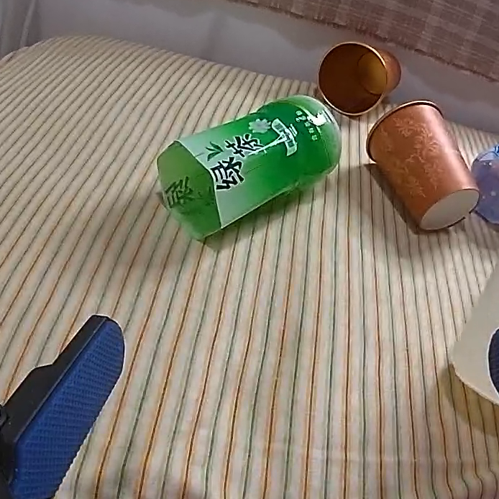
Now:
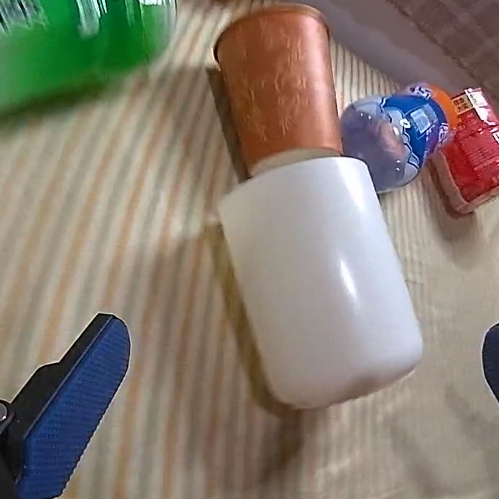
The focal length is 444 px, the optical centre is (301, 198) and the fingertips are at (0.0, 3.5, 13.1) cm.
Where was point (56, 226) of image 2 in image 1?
[303, 283]
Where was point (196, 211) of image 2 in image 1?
[391, 256]
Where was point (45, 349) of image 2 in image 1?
[313, 360]
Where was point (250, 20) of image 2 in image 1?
[385, 120]
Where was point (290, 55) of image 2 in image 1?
[422, 135]
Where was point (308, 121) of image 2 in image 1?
[449, 176]
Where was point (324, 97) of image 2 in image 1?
[455, 157]
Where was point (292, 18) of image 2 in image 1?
[413, 109]
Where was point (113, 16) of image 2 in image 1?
[303, 139]
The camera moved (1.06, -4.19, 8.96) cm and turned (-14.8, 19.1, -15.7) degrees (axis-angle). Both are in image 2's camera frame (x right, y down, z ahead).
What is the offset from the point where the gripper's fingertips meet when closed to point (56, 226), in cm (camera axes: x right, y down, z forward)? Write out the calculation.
Same point in image 1: (303, 283)
Lens distortion: too large to triangulate
Depth by eye ≈ 16.4 cm
Right of the camera ≈ -10.2 cm
Down from the camera ≈ 1.1 cm
Offset = (right, down, depth) − fingertips = (-10.2, 1.1, 16.4) − (0.0, 3.5, 13.1) = (-10.2, -2.4, 3.3) cm
Would closing now pinch that exact spot? no
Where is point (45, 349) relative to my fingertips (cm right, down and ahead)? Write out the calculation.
Same point in image 1: (313, 360)
Lens distortion: too large to triangulate
Depth by eye ≈ 13.9 cm
Right of the camera ≈ -9.6 cm
Down from the camera ≈ 5.7 cm
Offset = (right, down, depth) − fingertips = (-9.6, 5.7, 13.9) − (0.0, 3.5, 13.1) = (-9.6, 2.2, 0.8) cm
Would closing now pinch that exact spot? no
